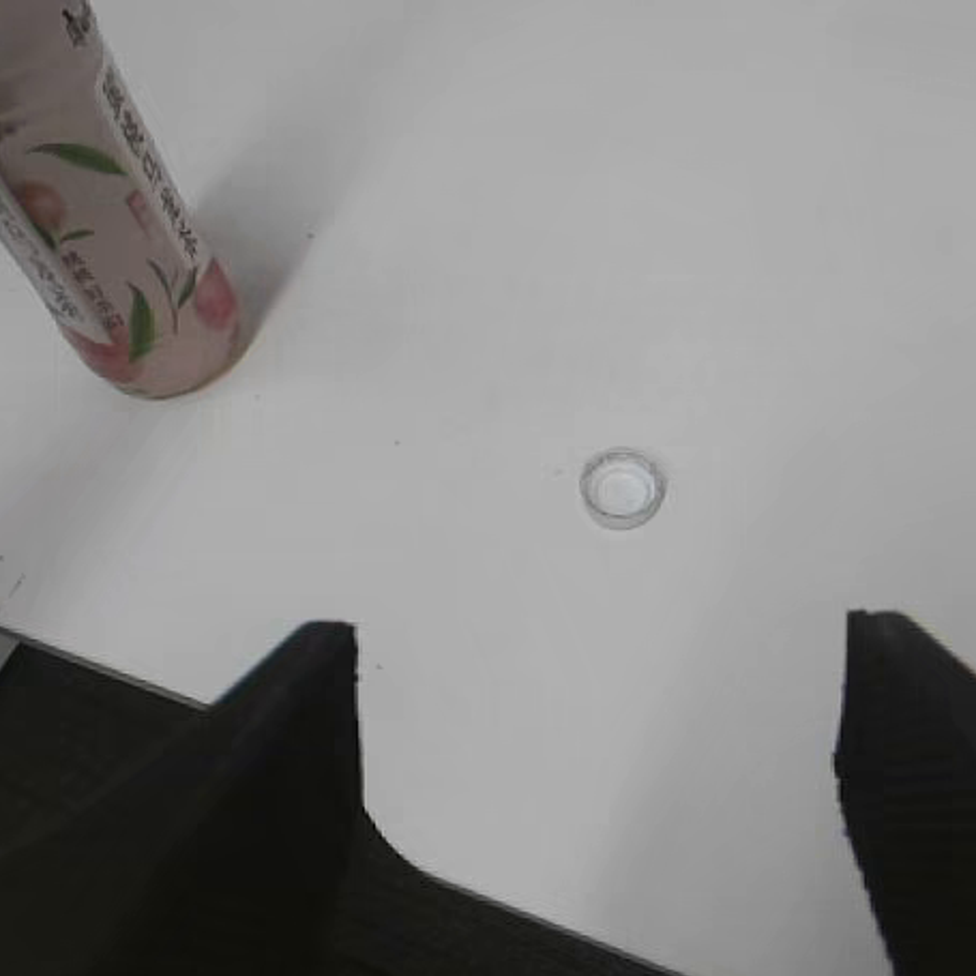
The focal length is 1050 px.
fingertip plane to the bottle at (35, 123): 23.9 cm
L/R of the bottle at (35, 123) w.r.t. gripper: Left
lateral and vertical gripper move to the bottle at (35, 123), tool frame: Left 16.6 cm, then up 3.8 cm
